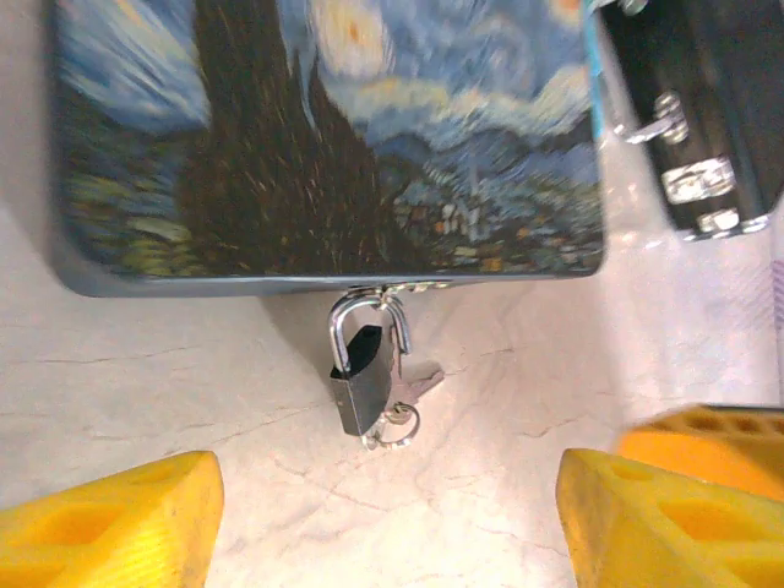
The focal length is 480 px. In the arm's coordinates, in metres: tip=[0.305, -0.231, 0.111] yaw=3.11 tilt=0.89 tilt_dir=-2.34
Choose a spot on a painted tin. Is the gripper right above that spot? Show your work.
Painted tin: pixel (319, 134)
Going straight down, the gripper lands at: (217, 433)
Offset right in the picture ≈ -0.009 m, ignoring height (the point only appears right of the landing spot because of the viewpoint)
Offset up in the picture ≈ 0.073 m
Picture right, in the arm's axes = (cos(yaw), sin(yaw)) = (cos(3.11), sin(3.11)) = (-1.000, 0.032)
Picture up, in the arm's axes = (-sin(yaw), cos(yaw)) = (-0.032, -1.000)
Move = offset right × picture right + offset up × picture up = -0.009 × (-1.000, 0.032) + 0.073 × (-0.032, -1.000) = (0.007, -0.073) m
New position = tip + move = (0.305, -0.231) + (0.007, -0.073) = (0.312, -0.304) m
Length of the move = √(0.007² + (-0.073)²) = 0.073 m
Lined up (within 0.02 m)? 0.073 ≥ 0.02, so no
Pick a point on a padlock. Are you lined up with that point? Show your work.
Padlock: pixel (358, 390)
Going straight down, the gripper lands at: (217, 433)
Offset right in the picture ≈ 0.040 m
Offset up in the picture ≈ 0.014 m
Picture right, in the arm's axes = (cos(yaw), sin(yaw)) = (cos(3.11), sin(3.11)) = (-1.000, 0.032)
Picture up, in the arm's axes = (-sin(yaw), cos(yaw)) = (-0.032, -1.000)
Move = offset right × picture right + offset up × picture up = 0.040 × (-1.000, 0.032) + 0.014 × (-0.032, -1.000) = (-0.040, -0.013) m
New position = tip + move = (0.305, -0.231) + (-0.040, -0.013) = (0.265, -0.244) m
Length of the move = √((-0.040)² + (-0.013)²) = 0.042 m
Lined up (within 0.02 m)? 0.042 ≥ 0.02, so no
